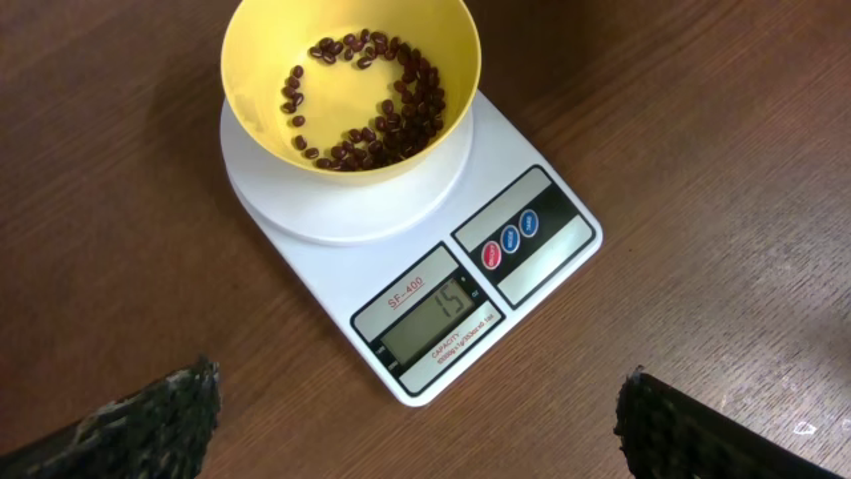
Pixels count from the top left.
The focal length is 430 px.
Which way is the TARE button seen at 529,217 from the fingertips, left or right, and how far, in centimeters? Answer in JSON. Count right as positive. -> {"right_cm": 6.0}
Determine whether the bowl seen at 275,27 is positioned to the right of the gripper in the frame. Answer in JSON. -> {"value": false}
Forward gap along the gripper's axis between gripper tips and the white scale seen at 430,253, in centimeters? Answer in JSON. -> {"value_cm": 14.3}
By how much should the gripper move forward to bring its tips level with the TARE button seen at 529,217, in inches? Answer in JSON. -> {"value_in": 6.3}
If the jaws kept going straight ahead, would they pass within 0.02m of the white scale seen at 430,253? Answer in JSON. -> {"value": false}
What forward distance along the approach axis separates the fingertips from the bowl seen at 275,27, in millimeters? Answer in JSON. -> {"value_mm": 174}
